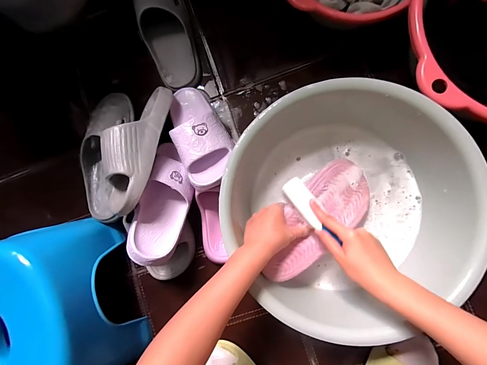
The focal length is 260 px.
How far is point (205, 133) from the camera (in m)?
0.465
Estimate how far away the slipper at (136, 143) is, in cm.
47.9
